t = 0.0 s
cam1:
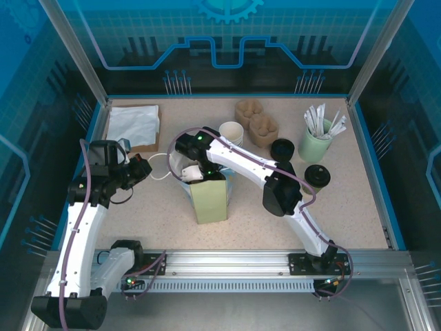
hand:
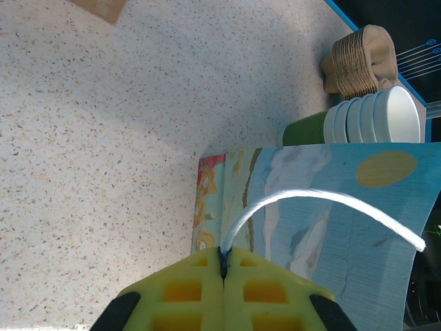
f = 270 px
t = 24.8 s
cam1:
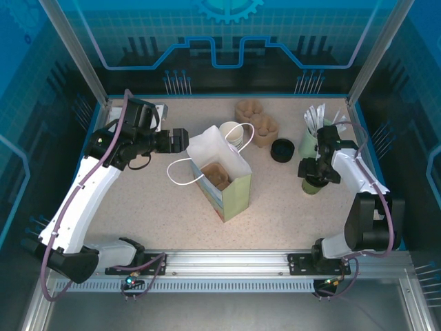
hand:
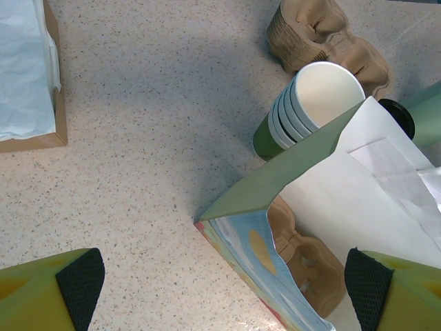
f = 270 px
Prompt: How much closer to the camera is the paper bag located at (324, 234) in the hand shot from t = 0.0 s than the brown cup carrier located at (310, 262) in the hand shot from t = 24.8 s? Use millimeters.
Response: 224 millimetres.

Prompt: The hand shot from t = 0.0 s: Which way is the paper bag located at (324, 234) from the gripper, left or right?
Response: Right.

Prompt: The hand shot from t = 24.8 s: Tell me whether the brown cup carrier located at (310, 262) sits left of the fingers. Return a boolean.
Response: False

